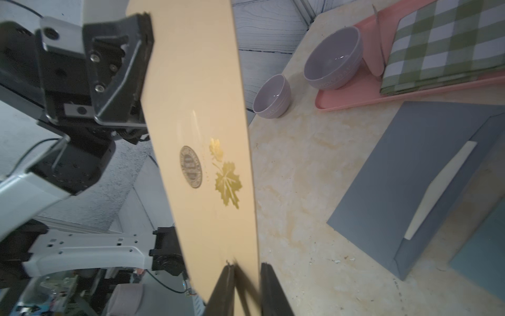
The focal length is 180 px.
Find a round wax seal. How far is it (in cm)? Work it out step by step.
Pixel: (191, 166)
Endpoints: (183, 146), (197, 187)
Span in the image = √((197 - 183)² + (187 - 146)²) = 43 px
True span ≈ 2.6 cm
Depth = focal length × true span / span in the image = 180 × 2.6 / 43 = 10.9 cm
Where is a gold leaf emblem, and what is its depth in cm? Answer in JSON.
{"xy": [228, 183], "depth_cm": 8.5}
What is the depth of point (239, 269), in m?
0.091
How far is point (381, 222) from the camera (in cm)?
23.8
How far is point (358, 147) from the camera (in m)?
0.302
